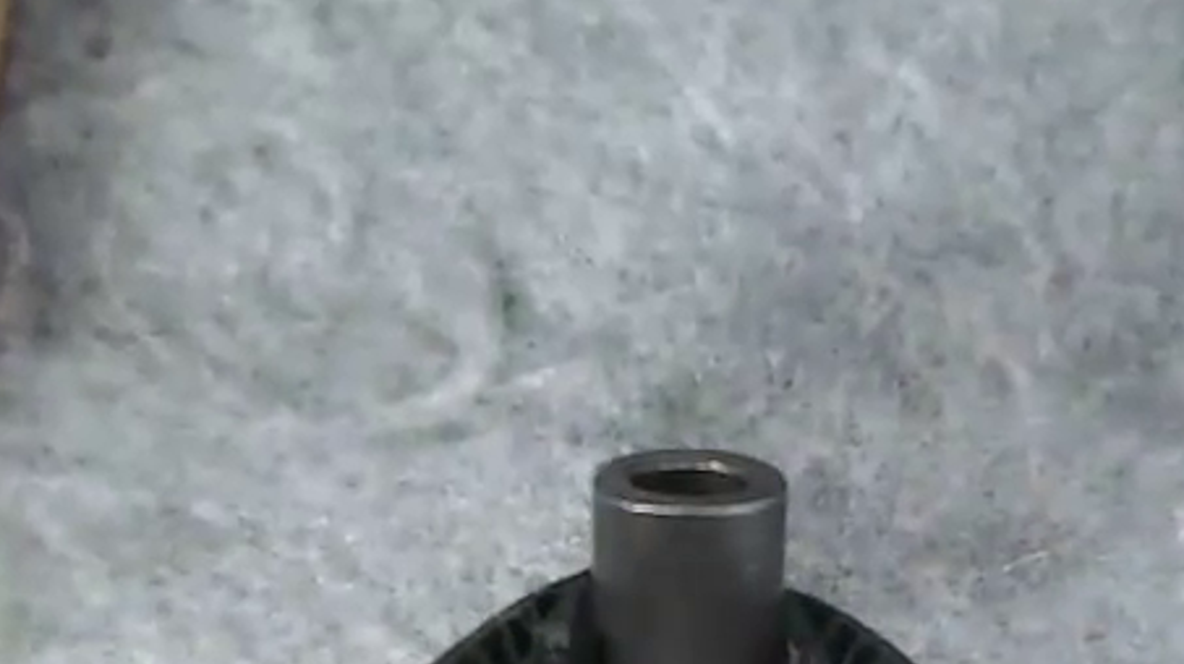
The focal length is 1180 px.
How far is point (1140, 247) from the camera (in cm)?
12.8
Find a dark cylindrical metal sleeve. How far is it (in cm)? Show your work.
Pixel: (688, 521)
Opposite edges: (602, 648), (782, 648)
Span in the image = 782 - 602 = 180 px
Real span: about 1.8 cm
Depth = focal length * real span / span in the image = 1180 * 1.8 / 180 = 11.8 cm
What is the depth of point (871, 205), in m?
0.127
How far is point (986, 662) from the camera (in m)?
0.140
